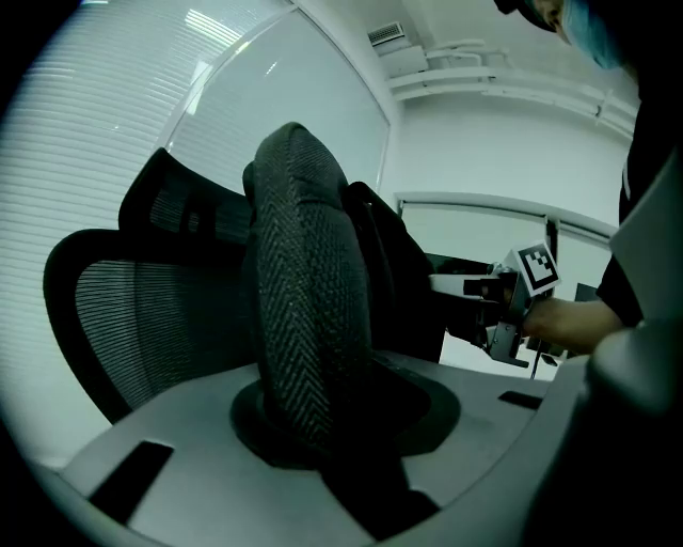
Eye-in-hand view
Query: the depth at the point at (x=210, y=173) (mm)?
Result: It's about 376 mm away.
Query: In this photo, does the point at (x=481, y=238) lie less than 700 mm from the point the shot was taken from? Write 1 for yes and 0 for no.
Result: 0
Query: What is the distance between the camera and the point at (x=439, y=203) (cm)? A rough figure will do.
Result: It's about 141 cm away.
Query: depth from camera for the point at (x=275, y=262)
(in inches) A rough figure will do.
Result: It's 3 in away.
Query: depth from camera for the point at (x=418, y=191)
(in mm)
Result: Depth: 1348 mm.
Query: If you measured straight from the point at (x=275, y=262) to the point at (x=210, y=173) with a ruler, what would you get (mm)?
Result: Somewhere around 579 mm.
